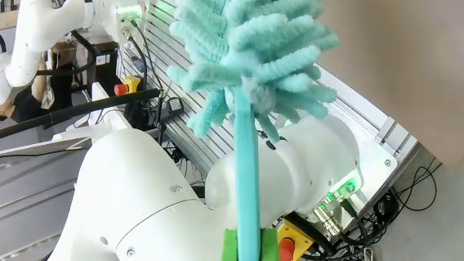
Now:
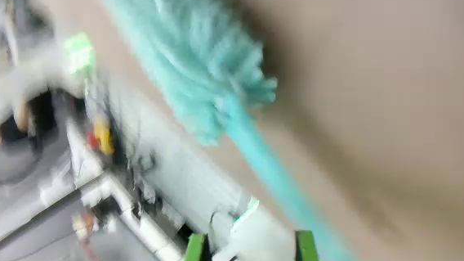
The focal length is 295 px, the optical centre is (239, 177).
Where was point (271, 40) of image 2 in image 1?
out of view
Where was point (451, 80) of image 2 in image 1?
out of view
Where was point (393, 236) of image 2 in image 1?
[449, 56]
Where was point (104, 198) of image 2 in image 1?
hidden
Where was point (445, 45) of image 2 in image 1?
out of view
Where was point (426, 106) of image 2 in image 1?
out of view
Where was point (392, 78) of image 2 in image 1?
out of view
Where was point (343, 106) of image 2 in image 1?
out of view
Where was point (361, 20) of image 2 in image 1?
out of view
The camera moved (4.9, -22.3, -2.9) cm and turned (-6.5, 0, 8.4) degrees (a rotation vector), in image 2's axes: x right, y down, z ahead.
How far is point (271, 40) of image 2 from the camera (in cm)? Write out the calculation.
In image 1: out of view, so can't triangulate
Depth by eye ≈ 21.8 cm
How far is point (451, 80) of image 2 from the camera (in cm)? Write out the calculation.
In image 1: out of view, so can't triangulate
Depth by eye ≈ 14.0 cm
